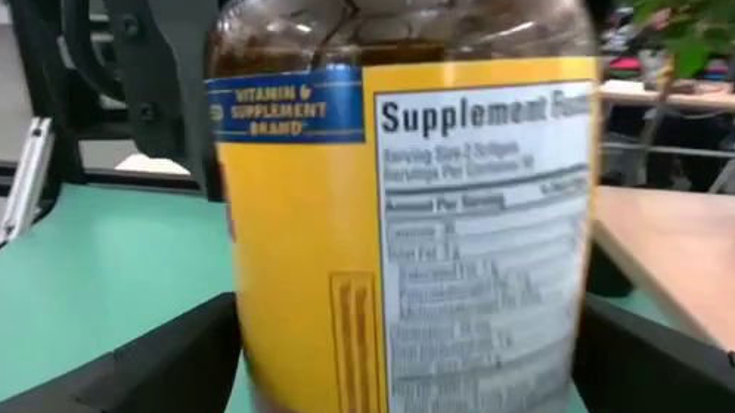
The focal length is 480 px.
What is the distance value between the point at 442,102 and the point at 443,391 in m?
0.043

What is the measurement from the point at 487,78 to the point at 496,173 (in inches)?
0.51

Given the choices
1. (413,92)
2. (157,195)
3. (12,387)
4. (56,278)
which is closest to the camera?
(413,92)

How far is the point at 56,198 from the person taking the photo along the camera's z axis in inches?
22.50

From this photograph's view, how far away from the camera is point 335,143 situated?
0.066m

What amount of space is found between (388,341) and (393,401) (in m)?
0.010

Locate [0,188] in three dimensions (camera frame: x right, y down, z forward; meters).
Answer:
(-0.465, -0.024, 0.587)

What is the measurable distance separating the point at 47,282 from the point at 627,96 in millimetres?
2242

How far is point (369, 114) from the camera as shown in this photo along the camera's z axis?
0.212 feet

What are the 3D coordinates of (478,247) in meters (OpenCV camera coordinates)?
(0.016, 0.006, 0.069)

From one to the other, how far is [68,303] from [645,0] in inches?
22.27

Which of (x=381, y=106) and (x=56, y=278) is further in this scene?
(x=56, y=278)

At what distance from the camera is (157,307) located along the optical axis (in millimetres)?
413

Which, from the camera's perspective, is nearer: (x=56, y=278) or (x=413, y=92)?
(x=413, y=92)

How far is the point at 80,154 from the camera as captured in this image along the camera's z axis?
1.933 feet

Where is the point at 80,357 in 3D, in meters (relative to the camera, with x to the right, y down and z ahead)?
(-0.220, 0.116, 0.352)

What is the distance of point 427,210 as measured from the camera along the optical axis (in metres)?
0.067

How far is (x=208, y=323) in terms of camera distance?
0.281ft

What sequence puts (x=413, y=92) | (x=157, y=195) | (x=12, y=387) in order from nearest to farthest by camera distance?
(x=413, y=92)
(x=12, y=387)
(x=157, y=195)

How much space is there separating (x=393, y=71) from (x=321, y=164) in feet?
0.052

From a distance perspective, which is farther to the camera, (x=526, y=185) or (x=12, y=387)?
(x=12, y=387)

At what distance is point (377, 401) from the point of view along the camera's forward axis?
0.073m

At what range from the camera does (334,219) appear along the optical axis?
0.069 m
